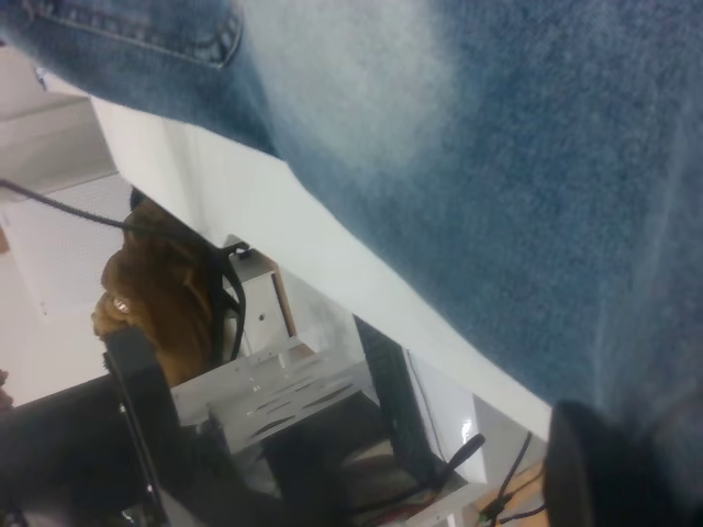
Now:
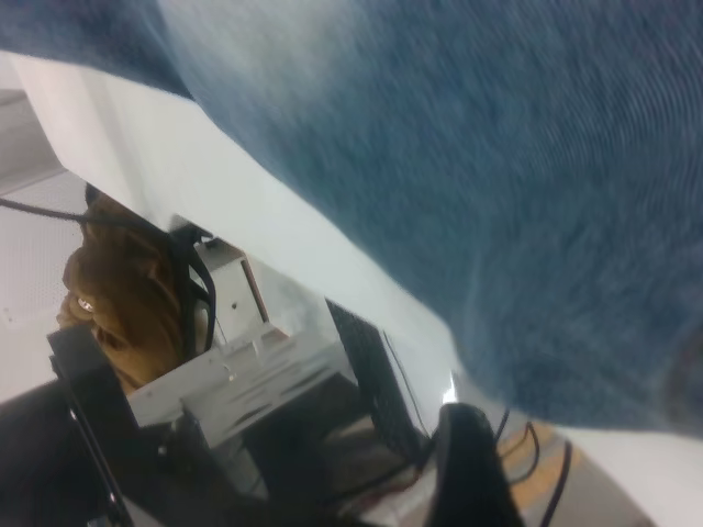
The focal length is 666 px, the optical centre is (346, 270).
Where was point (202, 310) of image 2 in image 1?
[232, 319]
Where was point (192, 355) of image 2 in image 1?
[219, 362]
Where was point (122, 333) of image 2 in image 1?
[154, 335]
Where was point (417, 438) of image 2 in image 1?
[434, 463]
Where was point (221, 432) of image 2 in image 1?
[243, 439]
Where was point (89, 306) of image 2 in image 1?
[124, 308]
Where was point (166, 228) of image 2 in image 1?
[219, 246]
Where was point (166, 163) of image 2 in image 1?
[227, 187]
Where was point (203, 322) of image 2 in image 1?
[232, 331]
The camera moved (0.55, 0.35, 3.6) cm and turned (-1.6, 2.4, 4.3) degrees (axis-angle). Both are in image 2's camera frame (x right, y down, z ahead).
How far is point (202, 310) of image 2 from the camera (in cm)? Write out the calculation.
Same point in image 1: (232, 319)
Lens distortion: small
Corrected for the turn = (232, 319) rotated by (1.6, -2.4, -4.3) degrees = (207, 310)
Shift in x = 207 - 202 = 5 px, too small to triangulate
Depth ≈ 261.3 cm
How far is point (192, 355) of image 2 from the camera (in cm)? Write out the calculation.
Same point in image 1: (219, 362)
Lens distortion: small
Corrected for the turn = (219, 362) rotated by (1.6, -2.4, -4.3) degrees = (197, 354)
Shift in x = 197 - 192 = 5 px, too small to triangulate
Depth ≈ 249.4 cm
